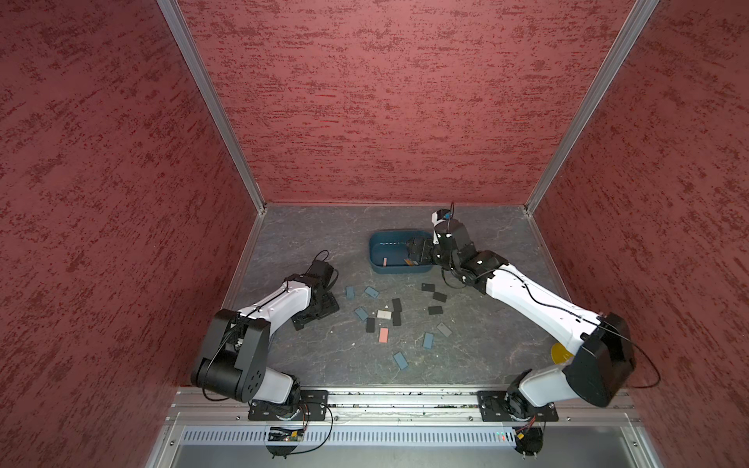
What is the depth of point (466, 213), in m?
1.214
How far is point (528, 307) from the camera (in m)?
0.502
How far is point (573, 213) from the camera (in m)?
1.001
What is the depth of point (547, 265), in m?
1.053
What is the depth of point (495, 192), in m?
1.209
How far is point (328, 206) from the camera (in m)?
1.236
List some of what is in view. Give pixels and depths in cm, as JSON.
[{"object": "grey eraser tilted", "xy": [441, 327], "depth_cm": 89.1}, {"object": "black eraser", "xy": [396, 302], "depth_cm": 94.8}, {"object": "blue eraser", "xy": [361, 314], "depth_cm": 91.7}, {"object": "blue eraser tilted top", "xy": [371, 291], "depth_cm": 96.9}, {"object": "blue eraser", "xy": [428, 338], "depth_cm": 86.6}, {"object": "pink eraser", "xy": [384, 332], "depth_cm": 88.1}]
